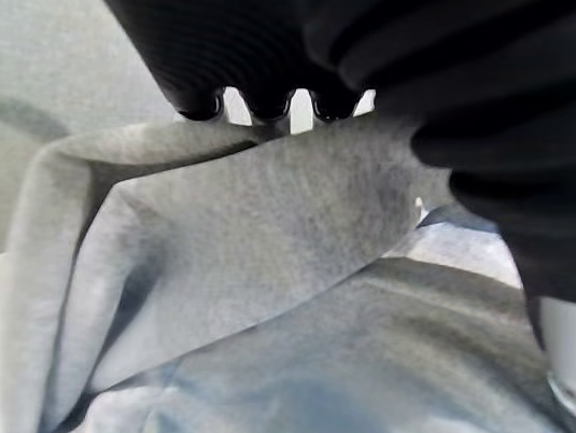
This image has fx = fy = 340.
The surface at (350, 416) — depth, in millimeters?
115
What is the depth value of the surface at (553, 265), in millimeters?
63
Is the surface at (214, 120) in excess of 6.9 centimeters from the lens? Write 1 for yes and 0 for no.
1
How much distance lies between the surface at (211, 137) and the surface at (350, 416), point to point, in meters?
0.106
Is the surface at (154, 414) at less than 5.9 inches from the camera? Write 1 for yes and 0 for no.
1
